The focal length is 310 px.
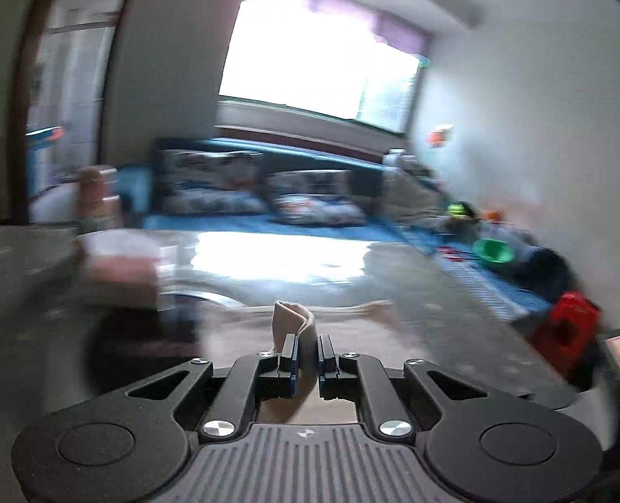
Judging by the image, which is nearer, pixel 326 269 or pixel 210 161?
pixel 326 269

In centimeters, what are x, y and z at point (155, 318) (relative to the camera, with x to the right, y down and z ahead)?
(-20.0, 8.5, 34.7)

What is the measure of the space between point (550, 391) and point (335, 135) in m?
2.713

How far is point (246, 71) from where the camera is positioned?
2.328 metres

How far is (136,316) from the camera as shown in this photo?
0.340 meters

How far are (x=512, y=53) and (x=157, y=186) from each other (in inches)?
116.82

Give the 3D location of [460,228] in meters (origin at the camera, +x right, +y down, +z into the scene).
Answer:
(1.173, -0.194, 2.143)

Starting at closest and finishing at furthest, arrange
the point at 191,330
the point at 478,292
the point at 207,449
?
the point at 207,449 < the point at 191,330 < the point at 478,292

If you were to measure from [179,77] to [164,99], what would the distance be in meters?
0.177

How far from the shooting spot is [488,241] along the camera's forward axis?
5.895 feet

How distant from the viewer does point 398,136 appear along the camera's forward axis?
3019mm

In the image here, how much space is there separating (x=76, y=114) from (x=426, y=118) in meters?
4.266

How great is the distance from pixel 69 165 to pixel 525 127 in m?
4.881

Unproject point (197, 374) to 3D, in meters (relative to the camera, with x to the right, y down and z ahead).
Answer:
(-0.034, 0.037, 0.081)

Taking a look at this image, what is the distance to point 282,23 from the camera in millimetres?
2199

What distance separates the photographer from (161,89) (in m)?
1.559

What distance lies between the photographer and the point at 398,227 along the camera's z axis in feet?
6.823

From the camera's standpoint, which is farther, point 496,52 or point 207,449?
point 496,52

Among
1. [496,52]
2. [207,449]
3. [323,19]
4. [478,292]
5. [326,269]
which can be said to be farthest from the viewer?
[323,19]

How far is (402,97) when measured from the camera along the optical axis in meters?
2.921

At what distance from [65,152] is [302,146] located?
305.2cm

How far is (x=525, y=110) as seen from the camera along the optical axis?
5.729 ft

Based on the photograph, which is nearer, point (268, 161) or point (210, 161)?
point (210, 161)
